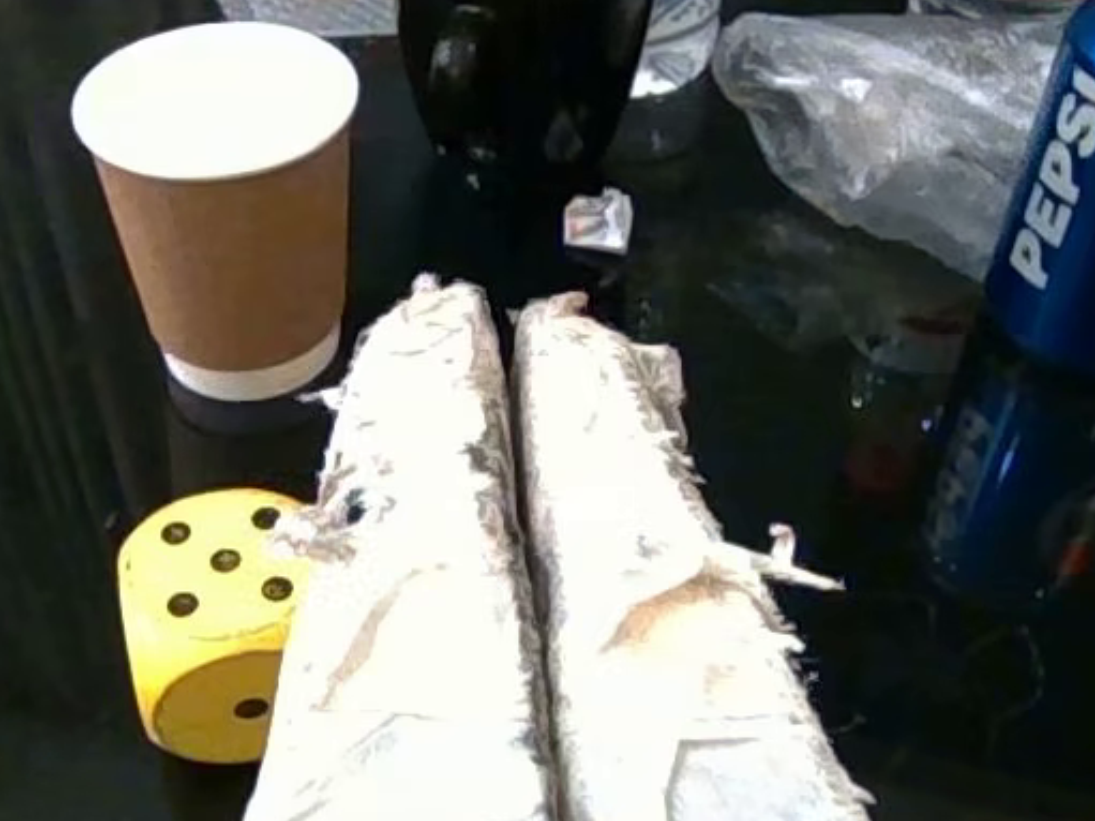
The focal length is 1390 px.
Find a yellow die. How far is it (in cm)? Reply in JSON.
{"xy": [211, 586], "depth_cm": 31.8}
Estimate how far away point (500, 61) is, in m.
0.440
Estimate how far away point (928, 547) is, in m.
0.385
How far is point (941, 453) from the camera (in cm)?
40.8
